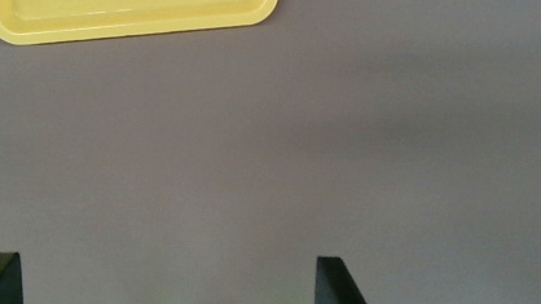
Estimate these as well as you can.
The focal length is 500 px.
### The yellow tray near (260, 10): how far above or below the gripper axis, as the wrist camera sees it?
a) 9.4 cm down
b) 9.4 cm up
b

### Looking at this photo, what's the depth of the yellow tray?
a) 100.0 cm
b) 57.3 cm
b

### My fingers vs the yellow tray: how far apart, left to right?
a) 7.7 cm to the left
b) 7.7 cm to the right
b

